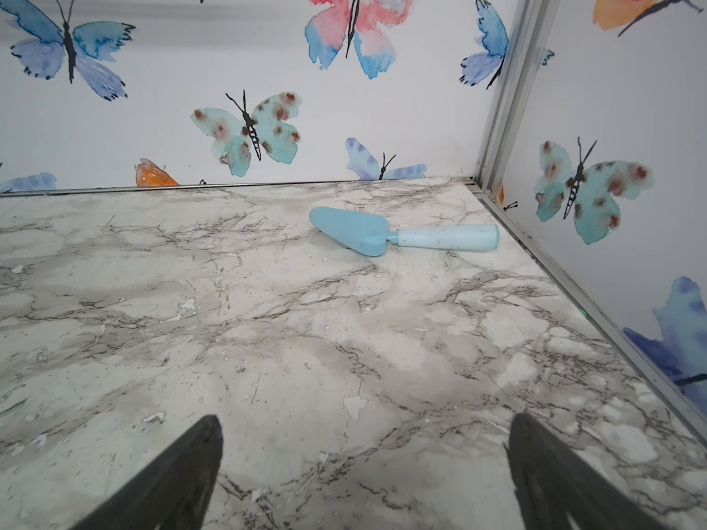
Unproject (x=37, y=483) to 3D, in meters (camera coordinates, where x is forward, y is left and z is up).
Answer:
(0.163, 0.171, -0.110)

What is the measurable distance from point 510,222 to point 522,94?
6.79 inches

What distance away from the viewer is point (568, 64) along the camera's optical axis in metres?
0.355

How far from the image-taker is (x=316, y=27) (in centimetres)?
35.6

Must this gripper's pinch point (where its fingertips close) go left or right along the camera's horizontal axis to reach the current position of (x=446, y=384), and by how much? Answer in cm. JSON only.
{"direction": "right", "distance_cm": 6.5}

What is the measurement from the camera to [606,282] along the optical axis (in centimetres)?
32.4

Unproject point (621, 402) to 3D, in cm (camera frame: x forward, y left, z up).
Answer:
(20.5, -18.7, -9.0)

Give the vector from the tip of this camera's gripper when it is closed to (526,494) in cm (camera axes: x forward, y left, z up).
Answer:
(-0.7, -5.0, -1.4)

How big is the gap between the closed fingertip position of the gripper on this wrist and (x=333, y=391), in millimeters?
115

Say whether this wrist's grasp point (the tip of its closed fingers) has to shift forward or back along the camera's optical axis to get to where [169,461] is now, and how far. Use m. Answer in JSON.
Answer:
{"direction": "back", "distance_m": 0.021}

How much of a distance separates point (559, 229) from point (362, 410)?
0.352m

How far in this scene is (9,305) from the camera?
25.4 cm

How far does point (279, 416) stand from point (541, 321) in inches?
8.87

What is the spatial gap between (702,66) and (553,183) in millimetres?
166

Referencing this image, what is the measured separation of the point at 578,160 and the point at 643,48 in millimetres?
107

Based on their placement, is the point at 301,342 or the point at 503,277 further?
the point at 503,277

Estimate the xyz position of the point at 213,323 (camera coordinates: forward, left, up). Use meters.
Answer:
(0.246, 0.115, -0.045)

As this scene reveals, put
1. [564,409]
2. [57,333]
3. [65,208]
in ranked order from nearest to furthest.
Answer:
[564,409], [57,333], [65,208]

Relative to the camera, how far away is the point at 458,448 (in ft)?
0.593

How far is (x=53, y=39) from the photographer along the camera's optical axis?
0.334 metres

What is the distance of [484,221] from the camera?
378 mm

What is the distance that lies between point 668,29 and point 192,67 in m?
0.485

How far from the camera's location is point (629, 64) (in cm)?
28.8

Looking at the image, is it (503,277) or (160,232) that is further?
(160,232)

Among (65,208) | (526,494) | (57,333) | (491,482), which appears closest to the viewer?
(526,494)

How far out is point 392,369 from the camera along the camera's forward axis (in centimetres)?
21.9

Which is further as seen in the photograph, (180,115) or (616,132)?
(180,115)
